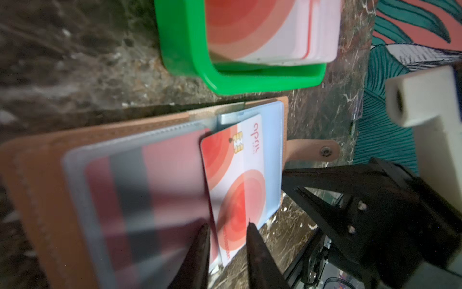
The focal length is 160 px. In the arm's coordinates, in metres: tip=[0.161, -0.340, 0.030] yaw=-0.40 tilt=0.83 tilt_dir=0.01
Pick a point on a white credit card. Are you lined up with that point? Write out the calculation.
White credit card: pixel (240, 170)
Spot straight below the gripper: (217, 225)
Offset right in the picture: about 0.017 m
Offset up in the picture: about 0.029 m
Picture right, in the arm's axes = (cos(yaw), sin(yaw)) = (cos(-0.40), sin(-0.40)) = (0.921, -0.389)
Picture up, in the arm's axes = (-sin(yaw), cos(yaw)) = (0.389, 0.921)
Move = offset right * picture right + offset up * picture up = 0.017 * (0.921, -0.389) + 0.029 * (0.389, 0.921) = (0.027, 0.020) m
New position = tip + move = (0.161, -0.340) + (0.027, 0.020) = (0.188, -0.320) m
Distance to move = sqrt(0.027^2 + 0.020^2) = 0.034 m
Lined up (within 0.02 m)? 0.034 >= 0.02, so no
